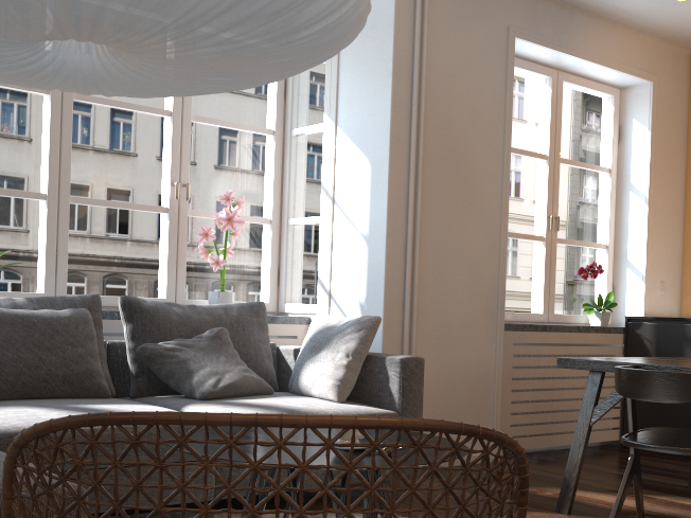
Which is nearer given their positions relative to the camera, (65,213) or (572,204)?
(65,213)

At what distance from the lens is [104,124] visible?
53.4m

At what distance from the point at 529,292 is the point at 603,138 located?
75.1 ft

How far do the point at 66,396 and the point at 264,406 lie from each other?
0.82m

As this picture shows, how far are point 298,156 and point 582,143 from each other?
82.2 feet

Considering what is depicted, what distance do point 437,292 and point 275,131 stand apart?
1.41m

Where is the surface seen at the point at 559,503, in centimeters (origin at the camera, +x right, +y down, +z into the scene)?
(93, 107, 404)

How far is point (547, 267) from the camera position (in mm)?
6130

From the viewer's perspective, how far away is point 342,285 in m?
5.17

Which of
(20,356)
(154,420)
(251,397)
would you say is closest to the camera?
(154,420)

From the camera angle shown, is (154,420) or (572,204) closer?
(154,420)

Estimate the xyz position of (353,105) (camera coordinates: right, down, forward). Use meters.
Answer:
(0.04, -0.84, 5.21)

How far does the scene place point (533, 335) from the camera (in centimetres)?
566

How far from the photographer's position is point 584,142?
52661mm

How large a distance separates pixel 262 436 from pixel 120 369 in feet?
6.09

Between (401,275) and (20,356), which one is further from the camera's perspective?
(401,275)

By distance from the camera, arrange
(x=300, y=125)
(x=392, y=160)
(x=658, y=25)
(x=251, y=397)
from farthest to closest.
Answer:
(x=300, y=125), (x=658, y=25), (x=392, y=160), (x=251, y=397)

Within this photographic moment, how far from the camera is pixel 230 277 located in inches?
2122

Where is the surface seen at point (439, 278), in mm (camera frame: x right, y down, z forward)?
(516, 107, 5164)

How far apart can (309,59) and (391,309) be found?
8.40 feet

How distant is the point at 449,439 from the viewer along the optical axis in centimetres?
113

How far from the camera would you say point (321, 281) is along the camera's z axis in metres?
5.31

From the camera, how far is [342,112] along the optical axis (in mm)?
5274
